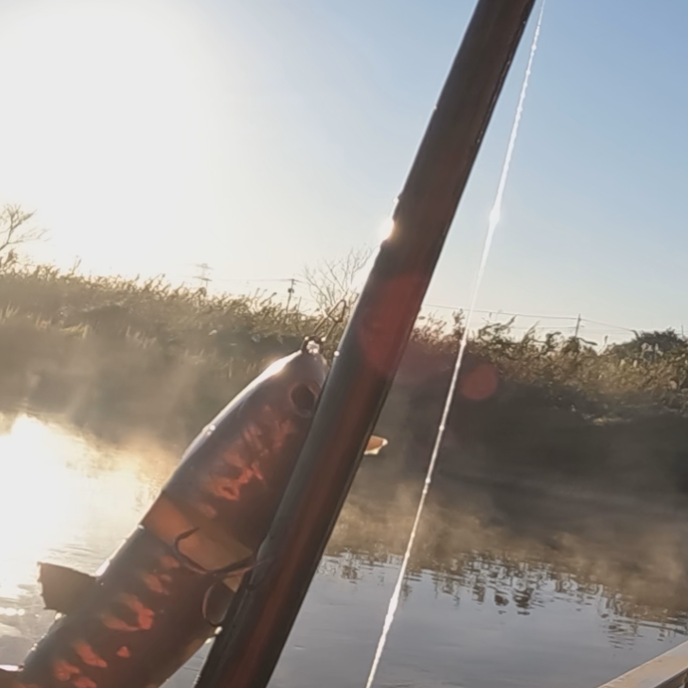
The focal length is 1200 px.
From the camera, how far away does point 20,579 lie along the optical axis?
7809 millimetres

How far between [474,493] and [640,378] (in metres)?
4.22

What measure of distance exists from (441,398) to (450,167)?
17588 mm

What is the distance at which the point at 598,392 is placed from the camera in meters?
17.9

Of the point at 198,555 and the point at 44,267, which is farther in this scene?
the point at 44,267

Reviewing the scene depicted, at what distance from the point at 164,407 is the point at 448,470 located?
435 centimetres

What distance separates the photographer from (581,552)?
1255cm

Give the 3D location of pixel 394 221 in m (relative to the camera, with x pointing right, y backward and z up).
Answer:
(0.03, -0.72, 0.07)

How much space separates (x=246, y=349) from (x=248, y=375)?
1.11 meters

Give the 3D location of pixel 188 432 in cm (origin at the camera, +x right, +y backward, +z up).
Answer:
(-208, -1602, -118)

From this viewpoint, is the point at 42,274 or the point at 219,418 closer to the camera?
the point at 219,418

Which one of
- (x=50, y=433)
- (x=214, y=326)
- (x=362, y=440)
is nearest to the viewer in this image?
(x=362, y=440)

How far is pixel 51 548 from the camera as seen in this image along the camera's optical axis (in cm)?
843

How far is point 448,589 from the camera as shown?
32.2 feet

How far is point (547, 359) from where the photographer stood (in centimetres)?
1822

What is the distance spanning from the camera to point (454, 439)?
17.4 meters

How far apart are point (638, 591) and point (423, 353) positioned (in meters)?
4.22

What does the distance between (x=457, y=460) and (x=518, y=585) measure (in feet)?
21.7

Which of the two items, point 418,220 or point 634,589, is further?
point 634,589

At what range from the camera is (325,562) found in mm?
9635

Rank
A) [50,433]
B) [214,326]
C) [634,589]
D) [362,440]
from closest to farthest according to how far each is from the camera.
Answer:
[362,440] → [634,589] → [50,433] → [214,326]

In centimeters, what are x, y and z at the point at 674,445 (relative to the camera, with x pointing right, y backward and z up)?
(459, -1727, -140)

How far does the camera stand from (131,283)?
20.8m
